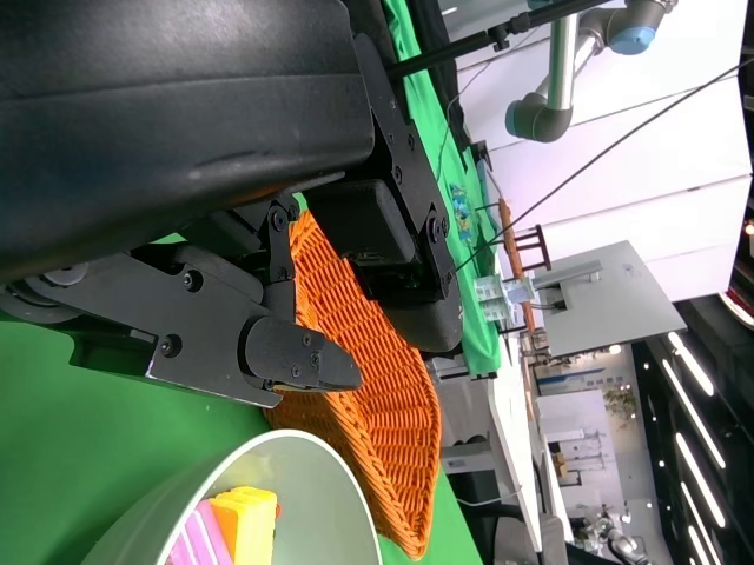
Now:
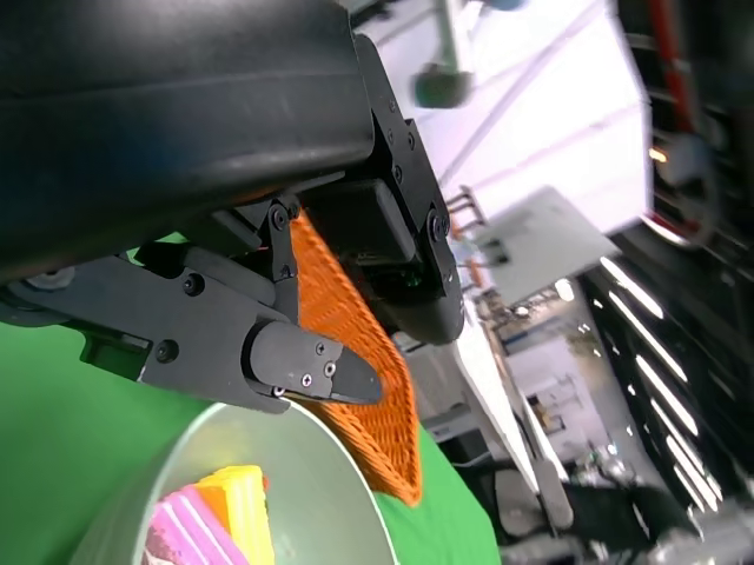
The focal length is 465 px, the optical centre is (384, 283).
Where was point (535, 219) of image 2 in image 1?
[603, 271]
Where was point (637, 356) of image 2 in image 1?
[677, 431]
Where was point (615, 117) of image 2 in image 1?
[715, 184]
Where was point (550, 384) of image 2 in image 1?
[576, 436]
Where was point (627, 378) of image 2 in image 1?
[660, 452]
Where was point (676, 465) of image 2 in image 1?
[693, 557]
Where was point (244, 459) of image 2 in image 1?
[264, 483]
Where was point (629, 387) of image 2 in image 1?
[660, 462]
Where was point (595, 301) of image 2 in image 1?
[645, 364]
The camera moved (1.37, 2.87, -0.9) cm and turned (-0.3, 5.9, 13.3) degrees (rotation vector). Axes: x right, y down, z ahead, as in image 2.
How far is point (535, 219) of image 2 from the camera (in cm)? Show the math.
In image 1: (603, 271)
Lens distortion: small
With the camera's turn undone = (603, 271) rotated by (0.3, -5.9, -13.3) degrees = (539, 226)
Disparity in y = 226 - 219 = 7 px, too small to triangulate
Depth by eye ≈ 156.7 cm
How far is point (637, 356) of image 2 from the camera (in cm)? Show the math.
In image 1: (677, 431)
Lens distortion: small
With the camera's turn undone = (677, 431) rotated by (0.3, -5.9, -13.3) degrees = (638, 358)
Disparity in y = 358 - 356 = 2 px, too small to triangulate
Depth by eye ≈ 509.2 cm
